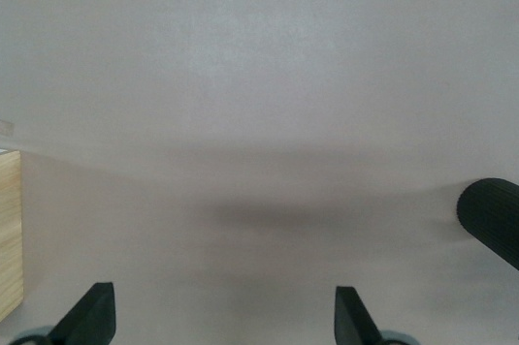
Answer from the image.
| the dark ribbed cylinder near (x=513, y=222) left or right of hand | right |
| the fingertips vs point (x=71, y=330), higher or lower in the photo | higher |
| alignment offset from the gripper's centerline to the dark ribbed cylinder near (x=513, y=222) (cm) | 31.4 right, 4.7 down |
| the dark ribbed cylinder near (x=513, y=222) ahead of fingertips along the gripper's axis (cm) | 25.9 |
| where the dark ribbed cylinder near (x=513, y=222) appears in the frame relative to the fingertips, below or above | above |
